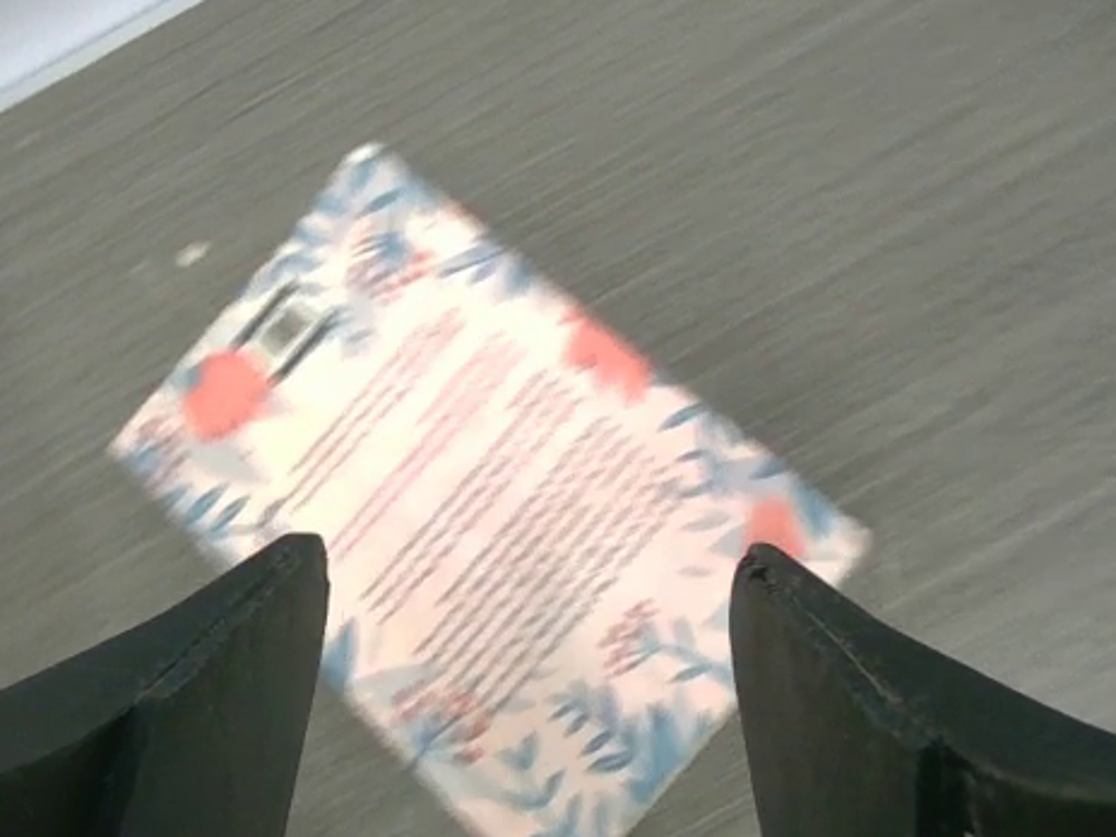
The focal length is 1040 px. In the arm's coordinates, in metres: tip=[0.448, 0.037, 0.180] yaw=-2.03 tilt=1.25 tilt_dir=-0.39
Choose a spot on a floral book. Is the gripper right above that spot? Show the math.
Floral book: pixel (410, 412)
Spot straight below the gripper: (638, 687)
Gap right in the picture ≈ -0.064 m
Gap up in the picture ≈ 0.080 m
Picture right, in the arm's axes = (cos(yaw), sin(yaw)) = (cos(-2.03), sin(-2.03)) = (-0.443, -0.896)
Picture up, in the arm's axes = (-sin(yaw), cos(yaw)) = (0.896, -0.443)
Move = gap right * picture right + gap up * picture up = -0.064 * (-0.443, -0.896) + 0.080 * (0.896, -0.443) = (0.100, 0.022) m
Target = tip + move = (0.448, 0.037) + (0.100, 0.022) = (0.548, 0.059) m
Distance to move = sqrt(0.100^2 + 0.022^2) = 0.102 m
Lined up (within 0.02 m)? 0.102 >= 0.02, so no
